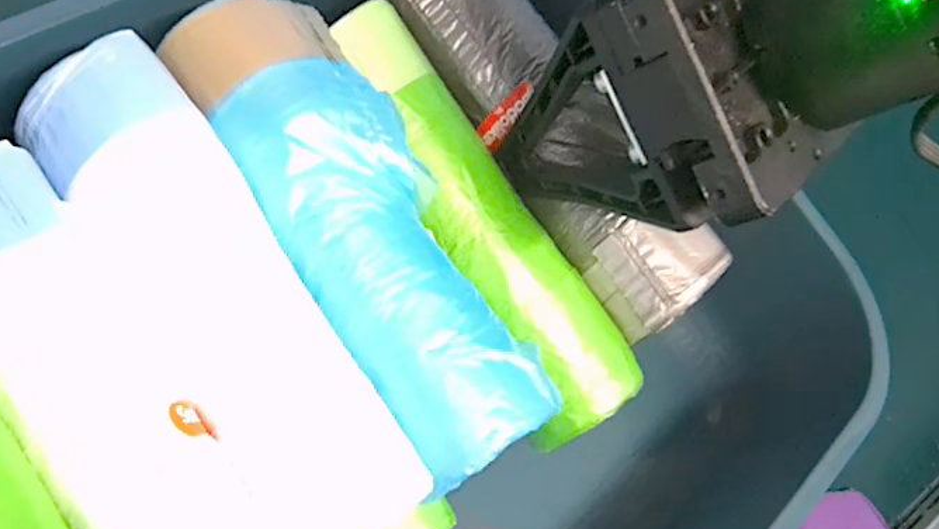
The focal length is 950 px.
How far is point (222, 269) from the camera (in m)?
0.246
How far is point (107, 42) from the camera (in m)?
0.260
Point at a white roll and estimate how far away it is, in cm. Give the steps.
Pixel: (24, 270)
Opposite edges: (40, 468), (191, 377)
Apparent size = √((191 - 40)² + (468 - 377)²) = 176 px
Actual size ≈ 4.0 cm
Distance from the camera = focal length × actual size / apparent size = 950 × 4.0 / 176 = 21.6 cm
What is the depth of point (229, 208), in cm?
25.3
